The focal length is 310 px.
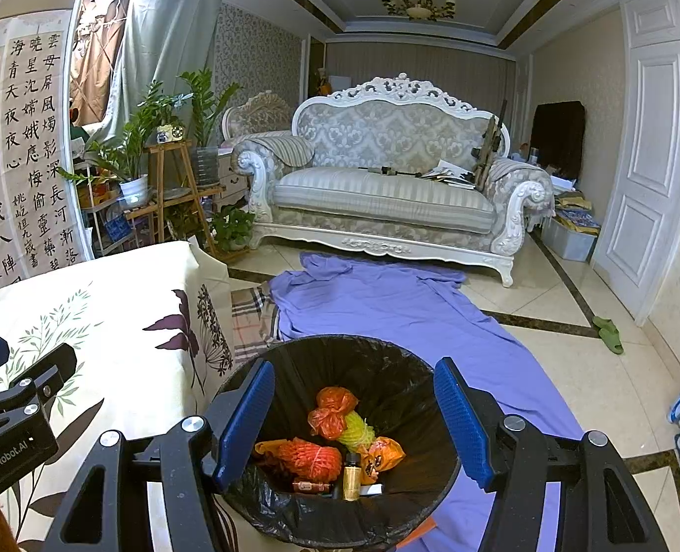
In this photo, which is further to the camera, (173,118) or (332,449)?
(173,118)

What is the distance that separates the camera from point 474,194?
1.504 meters

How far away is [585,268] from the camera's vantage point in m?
1.906

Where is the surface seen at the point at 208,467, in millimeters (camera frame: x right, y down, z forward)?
(-34, 48, 60)

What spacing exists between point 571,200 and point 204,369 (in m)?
2.852

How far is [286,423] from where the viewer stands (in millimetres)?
380

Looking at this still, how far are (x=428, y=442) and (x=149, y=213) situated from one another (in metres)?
1.675

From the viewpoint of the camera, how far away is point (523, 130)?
3.610m

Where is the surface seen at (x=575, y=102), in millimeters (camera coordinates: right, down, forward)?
(2413, -1868, 2074)

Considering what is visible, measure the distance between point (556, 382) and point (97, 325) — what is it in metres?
1.395

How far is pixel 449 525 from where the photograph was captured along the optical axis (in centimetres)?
47.3

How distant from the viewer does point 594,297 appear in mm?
1523

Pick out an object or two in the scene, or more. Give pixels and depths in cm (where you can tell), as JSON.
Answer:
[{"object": "small gold bottle", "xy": [353, 478], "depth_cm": 33.0}, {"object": "purple sheet", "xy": [379, 305], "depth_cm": 140.5}, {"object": "black bag", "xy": [394, 364], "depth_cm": 37.9}, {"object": "yellow-green net", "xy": [357, 431]}, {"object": "white door", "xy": [651, 156]}, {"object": "ornate sofa", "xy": [384, 186], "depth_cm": 158.4}]

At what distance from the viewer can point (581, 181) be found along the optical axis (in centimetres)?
218.7

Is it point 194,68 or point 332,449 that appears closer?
point 332,449

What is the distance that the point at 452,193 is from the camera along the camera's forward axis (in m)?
1.512

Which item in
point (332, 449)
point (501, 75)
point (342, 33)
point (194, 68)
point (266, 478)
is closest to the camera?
point (266, 478)

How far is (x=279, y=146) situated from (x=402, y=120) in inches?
35.74
